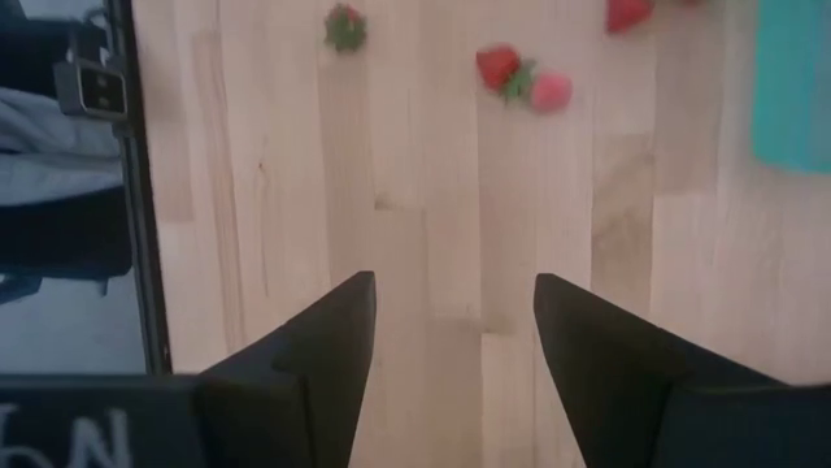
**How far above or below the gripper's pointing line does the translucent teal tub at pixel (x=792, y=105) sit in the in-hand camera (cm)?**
4 centimetres up.

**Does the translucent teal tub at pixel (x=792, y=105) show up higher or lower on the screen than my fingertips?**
Higher.

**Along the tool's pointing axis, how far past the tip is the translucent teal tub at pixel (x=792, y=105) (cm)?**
24 centimetres.

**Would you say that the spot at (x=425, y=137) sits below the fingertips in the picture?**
Nope.

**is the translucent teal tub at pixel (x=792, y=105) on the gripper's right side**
Yep.

